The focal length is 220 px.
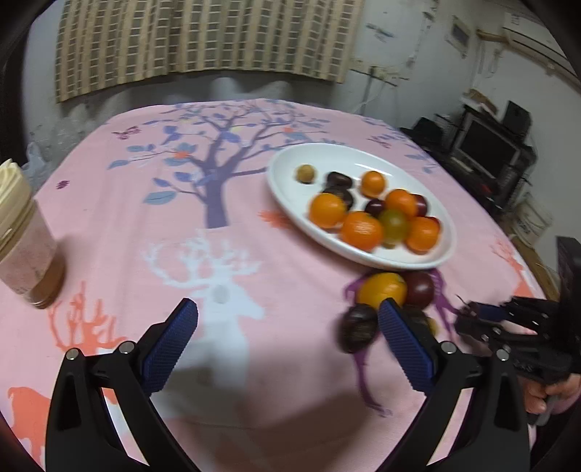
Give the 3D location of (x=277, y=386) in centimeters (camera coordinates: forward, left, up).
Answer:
(12.6, 0.6, -9.8)

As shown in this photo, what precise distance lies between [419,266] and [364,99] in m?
1.224

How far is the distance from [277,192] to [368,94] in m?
1.202

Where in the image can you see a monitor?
(487, 145)

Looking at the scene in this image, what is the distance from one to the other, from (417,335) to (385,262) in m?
0.102

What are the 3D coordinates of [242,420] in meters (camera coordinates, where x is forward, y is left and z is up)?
(0.104, 0.028, -0.113)

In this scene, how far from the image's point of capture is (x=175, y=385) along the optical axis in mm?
111

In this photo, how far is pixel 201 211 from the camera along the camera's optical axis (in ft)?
0.746

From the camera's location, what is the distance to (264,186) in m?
0.275

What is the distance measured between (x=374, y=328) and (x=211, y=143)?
0.357 m

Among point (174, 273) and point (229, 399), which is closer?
point (229, 399)

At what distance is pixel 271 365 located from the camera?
136mm

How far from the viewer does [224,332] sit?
0.147 m

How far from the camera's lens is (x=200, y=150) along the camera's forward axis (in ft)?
1.056

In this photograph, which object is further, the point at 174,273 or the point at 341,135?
the point at 341,135

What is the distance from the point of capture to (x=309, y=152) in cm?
32.4

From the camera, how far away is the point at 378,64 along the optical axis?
0.883 metres

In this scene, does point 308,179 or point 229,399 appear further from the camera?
point 308,179

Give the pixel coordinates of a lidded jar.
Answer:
(22,232)
